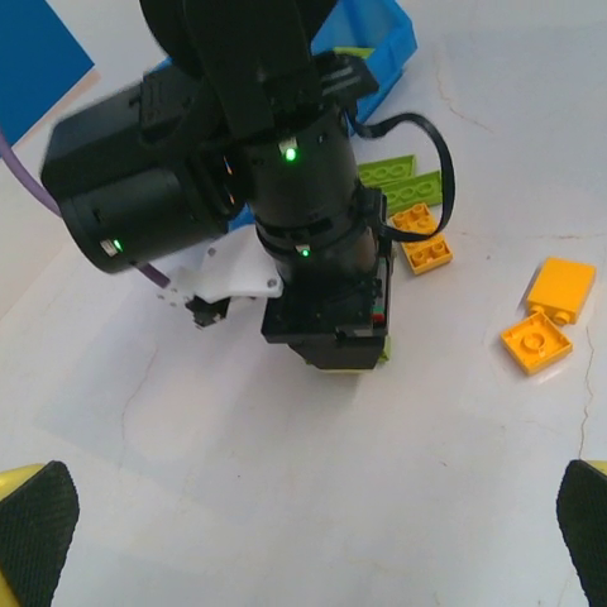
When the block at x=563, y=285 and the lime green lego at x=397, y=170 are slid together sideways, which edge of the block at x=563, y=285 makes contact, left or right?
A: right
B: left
B

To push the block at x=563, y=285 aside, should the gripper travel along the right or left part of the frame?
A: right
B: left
A

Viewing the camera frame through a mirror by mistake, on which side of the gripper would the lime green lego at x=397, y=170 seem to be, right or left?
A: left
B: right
A

